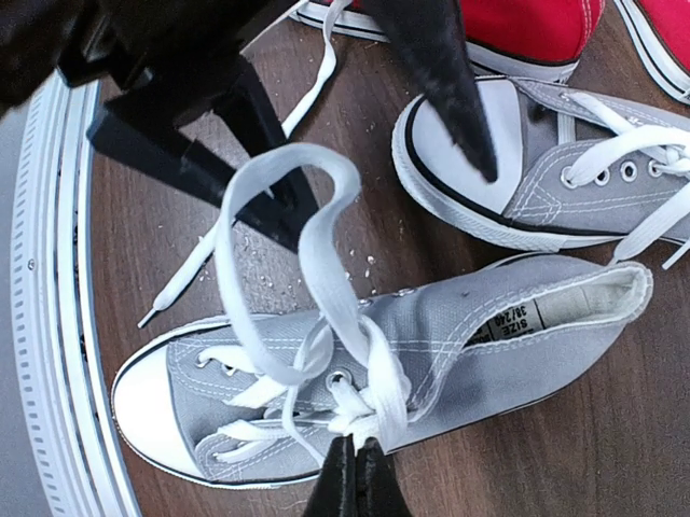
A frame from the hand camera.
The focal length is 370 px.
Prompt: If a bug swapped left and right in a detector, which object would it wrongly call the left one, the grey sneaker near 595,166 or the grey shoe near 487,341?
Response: The grey sneaker.

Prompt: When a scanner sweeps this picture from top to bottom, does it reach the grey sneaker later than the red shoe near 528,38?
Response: Yes.

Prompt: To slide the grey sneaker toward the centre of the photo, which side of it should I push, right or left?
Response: Right.

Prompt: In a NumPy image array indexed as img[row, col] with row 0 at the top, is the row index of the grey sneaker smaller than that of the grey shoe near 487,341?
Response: Yes.

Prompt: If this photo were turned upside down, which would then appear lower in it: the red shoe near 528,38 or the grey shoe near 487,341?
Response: The red shoe.

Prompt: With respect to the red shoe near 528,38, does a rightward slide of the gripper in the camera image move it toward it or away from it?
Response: Toward it.

